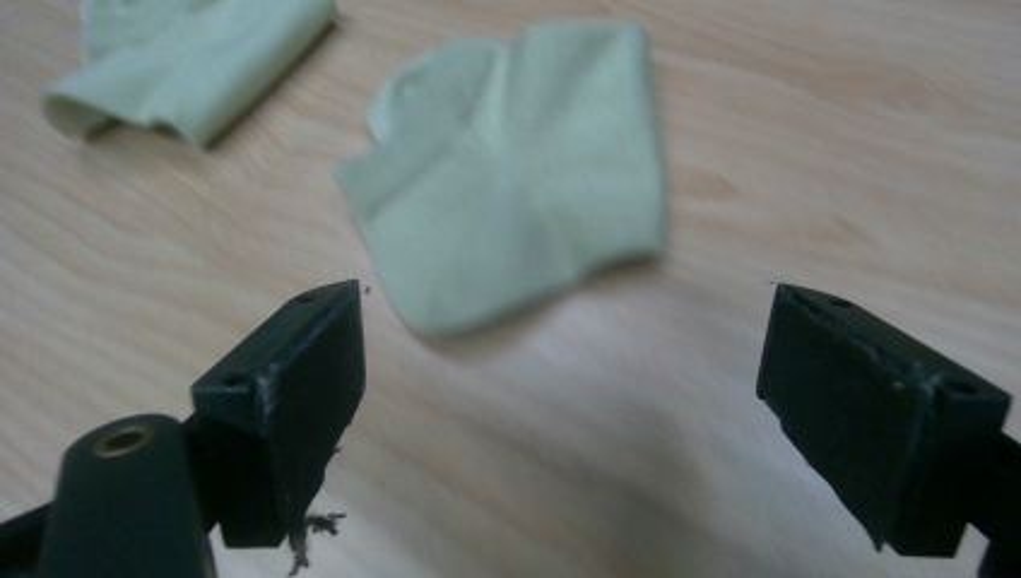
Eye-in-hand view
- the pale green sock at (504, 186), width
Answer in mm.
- 104 mm
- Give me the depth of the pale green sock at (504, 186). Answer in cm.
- 16.5 cm
